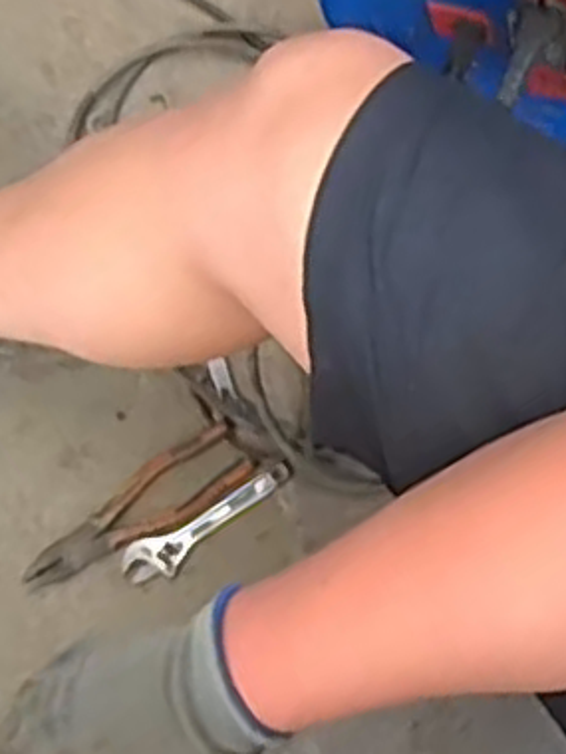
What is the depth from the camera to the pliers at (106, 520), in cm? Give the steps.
Opposite edges: (22, 574), (227, 437)
Physical span parallel to the image plane ≈ 18.5 cm
Span in pixels = √((227 − 22)² + (574 − 437)²) = 247 px
Focal length ≈ 1140 px
Distance = focal length × physical span / span in pixels = 1140 × 18.5 / 247 = 85.4 cm
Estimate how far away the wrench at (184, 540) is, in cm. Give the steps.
Opposite edges: (120, 567), (292, 473)
Physical span parallel to the image plane ≈ 14.7 cm
Span in pixels = √((292 − 120)² + (567 − 473)²) = 196 px
Distance = focal length × physical span / span in pixels = 1140 × 14.7 / 196 = 85.5 cm
